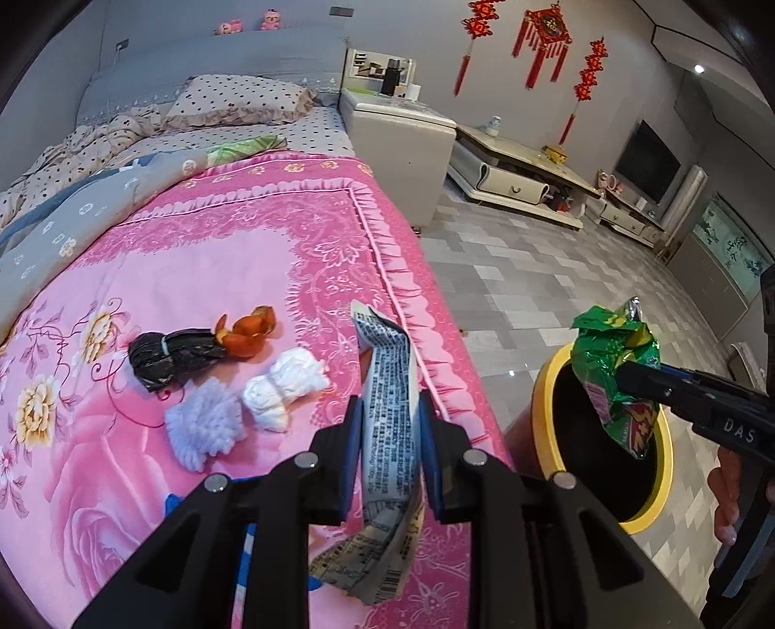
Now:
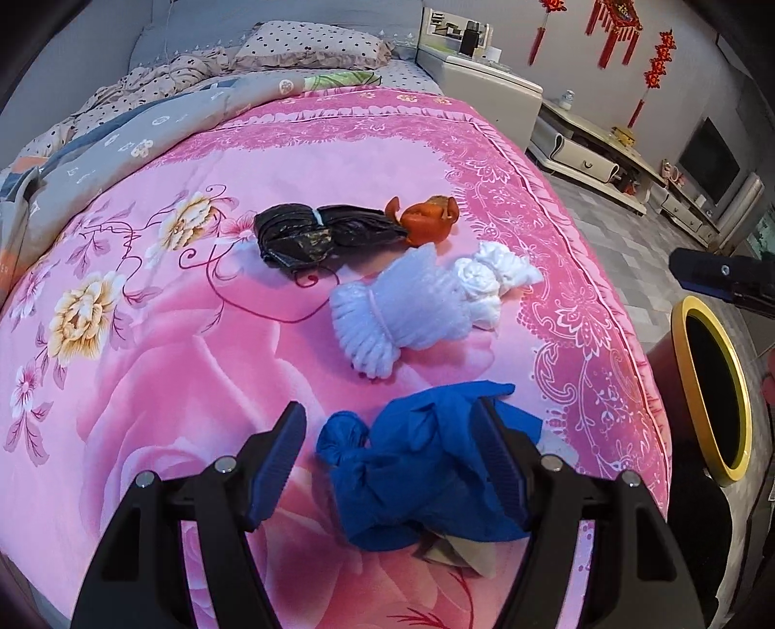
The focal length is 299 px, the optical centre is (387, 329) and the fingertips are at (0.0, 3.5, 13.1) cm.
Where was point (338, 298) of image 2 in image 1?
[168, 418]
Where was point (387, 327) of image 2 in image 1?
[190, 441]
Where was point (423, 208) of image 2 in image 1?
[245, 323]
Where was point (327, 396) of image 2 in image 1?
[172, 481]
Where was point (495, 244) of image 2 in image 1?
[296, 352]
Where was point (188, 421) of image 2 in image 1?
[102, 493]
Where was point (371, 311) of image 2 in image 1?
[181, 430]
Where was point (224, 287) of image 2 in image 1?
[117, 398]
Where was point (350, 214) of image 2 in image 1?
[184, 341]
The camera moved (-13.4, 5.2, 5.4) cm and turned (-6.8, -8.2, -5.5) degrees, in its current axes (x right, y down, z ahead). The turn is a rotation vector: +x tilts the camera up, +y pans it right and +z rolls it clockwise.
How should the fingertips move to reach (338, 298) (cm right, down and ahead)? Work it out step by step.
In image 1: (168, 418)
Lens distortion: too large to triangulate
Depth by eye ≈ 17.3 cm
Right of the camera = (x − centre x) × depth ÷ focal length = (338 − 387) × 17.3 ÷ 299 = -2.8 cm
Down from the camera = (y − centre y) × depth ÷ focal length = (298 − 329) × 17.3 ÷ 299 = -1.8 cm
Offset = (right, down, depth) − fingertips = (-2.8, -1.8, 17.3) − (0.0, 3.5, 13.1) = (-2.8, -5.3, 4.2) cm
Is that point where the fingertips would close? no
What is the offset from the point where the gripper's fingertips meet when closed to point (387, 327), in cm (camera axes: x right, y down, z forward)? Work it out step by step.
In image 1: (190, 441)
Lens distortion: too large to triangulate
Depth by eye ≈ 16.1 cm
Right of the camera = (x − centre x) × depth ÷ focal length = (387 − 387) × 16.1 ÷ 299 = 0.0 cm
Down from the camera = (y − centre y) × depth ÷ focal length = (327 − 329) × 16.1 ÷ 299 = -0.1 cm
Offset = (right, down, depth) − fingertips = (0.0, -0.1, 16.1) − (0.0, 3.5, 13.1) = (0.0, -3.6, 3.0) cm
Is that point where the fingertips would close? no
